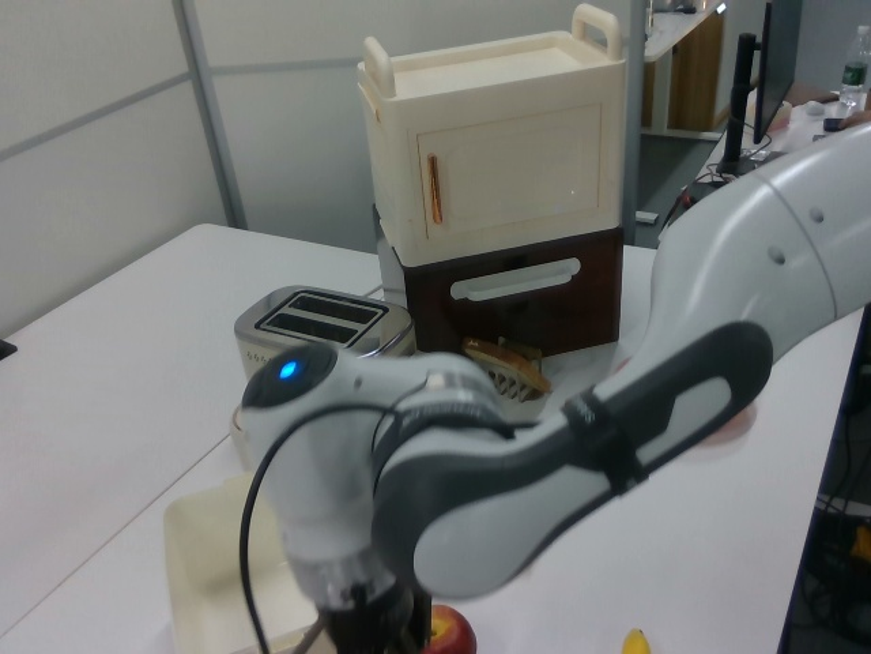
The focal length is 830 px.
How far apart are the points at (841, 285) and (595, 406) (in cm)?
16.8
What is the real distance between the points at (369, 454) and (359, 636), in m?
0.159
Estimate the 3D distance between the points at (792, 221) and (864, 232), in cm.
4.0
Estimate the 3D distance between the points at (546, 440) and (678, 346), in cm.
9.2
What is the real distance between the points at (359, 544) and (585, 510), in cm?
16.9
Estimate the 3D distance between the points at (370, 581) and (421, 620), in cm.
14.6
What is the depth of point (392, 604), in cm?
62.0
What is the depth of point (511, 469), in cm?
46.6
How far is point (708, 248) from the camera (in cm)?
50.1
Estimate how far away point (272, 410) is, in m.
0.517
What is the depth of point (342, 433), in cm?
53.3
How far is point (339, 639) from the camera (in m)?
0.628
